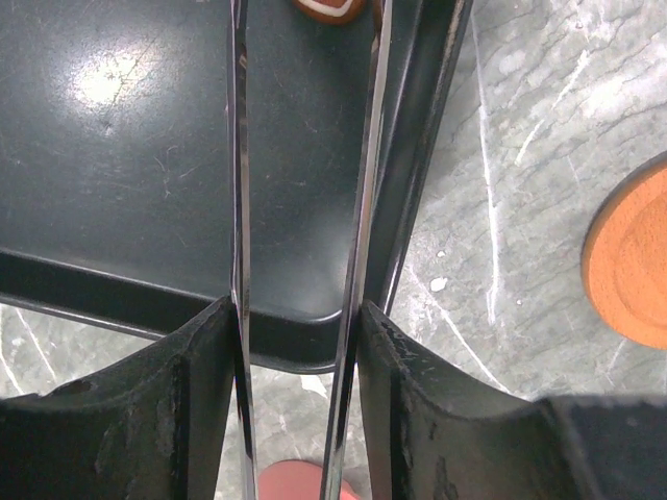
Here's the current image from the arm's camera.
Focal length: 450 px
Question: Please report the distance between the lens and the surface at 8,300.
Answer: 21.5 cm

Question: Let me know the depth of the surface at 142,392.
Answer: 7.1 cm

Question: What depth does the camera see the surface at 24,42 at?
Answer: 19.2 cm

Question: Measured from the camera, is the surface at 92,225 farther than the surface at 211,441?
Answer: Yes

Question: What is the depth value of the surface at 491,152?
Answer: 19.0 cm

Question: How much distance separates the camera from the surface at 455,96?
Answer: 18.3 cm

